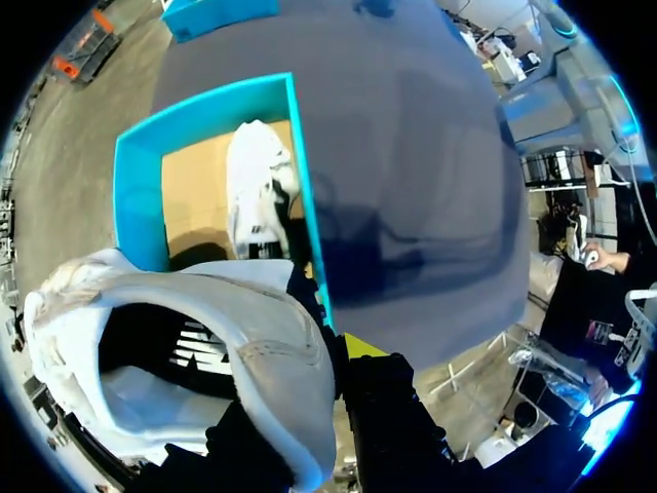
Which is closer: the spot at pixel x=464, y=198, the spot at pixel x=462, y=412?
The spot at pixel x=464, y=198

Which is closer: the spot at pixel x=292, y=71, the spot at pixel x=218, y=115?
The spot at pixel x=218, y=115

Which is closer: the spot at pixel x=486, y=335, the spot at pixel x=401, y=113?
The spot at pixel x=401, y=113

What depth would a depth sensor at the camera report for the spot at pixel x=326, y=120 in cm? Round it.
36 cm

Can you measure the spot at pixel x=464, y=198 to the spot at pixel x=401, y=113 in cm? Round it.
23 cm

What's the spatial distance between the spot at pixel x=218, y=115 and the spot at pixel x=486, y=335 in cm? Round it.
80 cm

